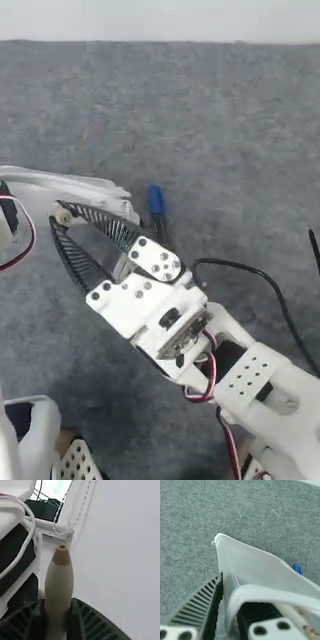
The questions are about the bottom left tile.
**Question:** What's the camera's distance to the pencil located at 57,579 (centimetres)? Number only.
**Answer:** 11.9

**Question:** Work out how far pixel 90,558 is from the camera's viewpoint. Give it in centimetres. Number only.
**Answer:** 61.0

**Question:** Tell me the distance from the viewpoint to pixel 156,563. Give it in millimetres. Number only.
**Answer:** 511

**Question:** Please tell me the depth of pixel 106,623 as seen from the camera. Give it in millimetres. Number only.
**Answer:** 108

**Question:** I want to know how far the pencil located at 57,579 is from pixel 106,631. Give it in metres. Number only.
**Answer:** 0.030

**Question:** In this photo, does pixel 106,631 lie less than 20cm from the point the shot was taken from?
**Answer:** yes

